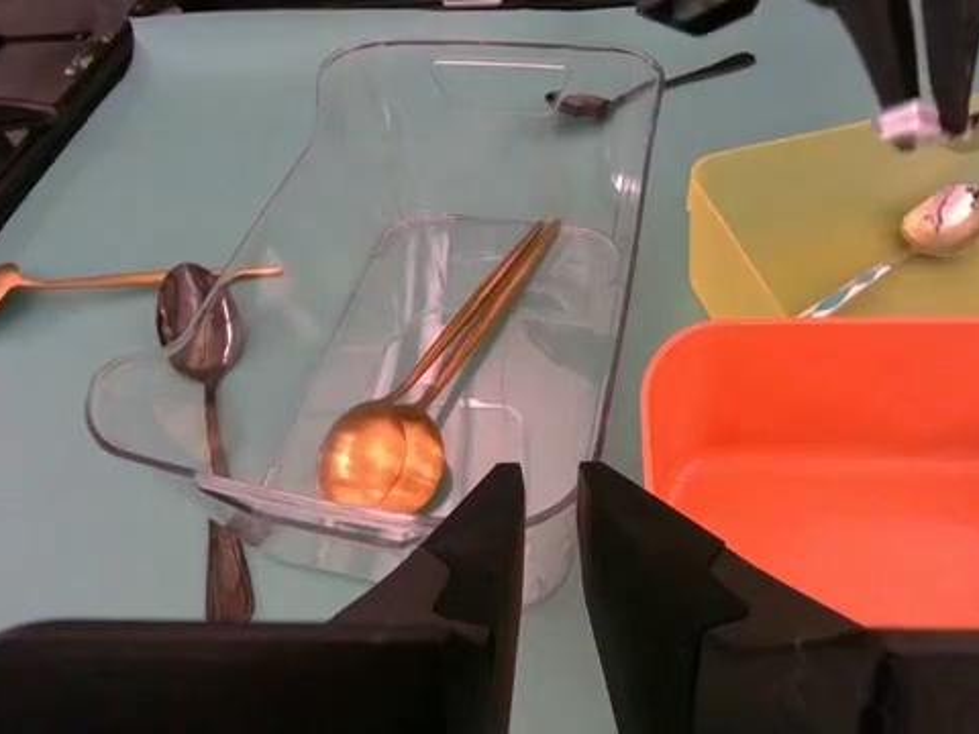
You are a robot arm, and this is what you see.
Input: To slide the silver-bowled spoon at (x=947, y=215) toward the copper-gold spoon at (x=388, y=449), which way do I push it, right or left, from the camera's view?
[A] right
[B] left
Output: [B] left
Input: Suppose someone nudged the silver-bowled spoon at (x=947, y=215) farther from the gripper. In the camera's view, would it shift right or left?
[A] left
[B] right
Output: [B] right
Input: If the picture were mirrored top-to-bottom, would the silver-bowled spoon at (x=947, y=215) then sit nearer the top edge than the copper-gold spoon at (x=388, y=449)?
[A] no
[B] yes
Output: [A] no
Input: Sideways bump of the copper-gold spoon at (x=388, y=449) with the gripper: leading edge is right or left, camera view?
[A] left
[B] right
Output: [A] left
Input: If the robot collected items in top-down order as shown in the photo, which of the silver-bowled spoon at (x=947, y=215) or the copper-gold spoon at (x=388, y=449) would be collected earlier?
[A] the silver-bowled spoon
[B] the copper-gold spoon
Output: [A] the silver-bowled spoon
